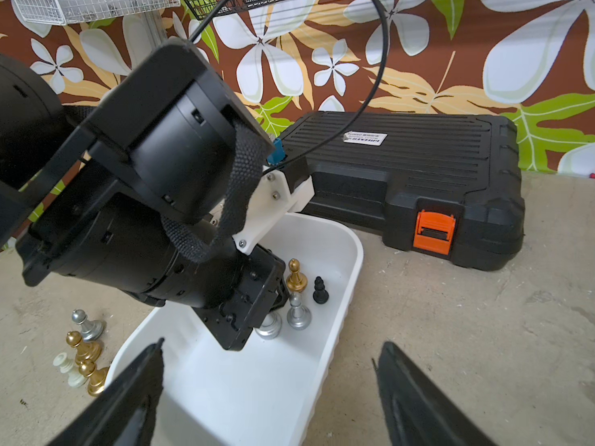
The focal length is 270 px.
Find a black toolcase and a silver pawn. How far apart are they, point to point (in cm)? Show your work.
Black toolcase: at (430, 187), depth ≈ 31.2 cm
Silver pawn: at (91, 327), depth ≈ 32.3 cm
Gap across the image ≈ 42.5 cm
Depth gap = 32.3 − 31.2 = 1.1 cm
Distance = √(gap across the image² + depth gap²) = √(42.5² + 1.1²) = 42.5 cm
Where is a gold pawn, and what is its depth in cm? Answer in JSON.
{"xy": [296, 280], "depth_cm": 31.9}
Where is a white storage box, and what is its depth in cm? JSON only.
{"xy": [236, 398], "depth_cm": 24.6}
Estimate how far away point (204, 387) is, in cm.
25.8
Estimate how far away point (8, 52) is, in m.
0.508
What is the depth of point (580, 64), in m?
0.374
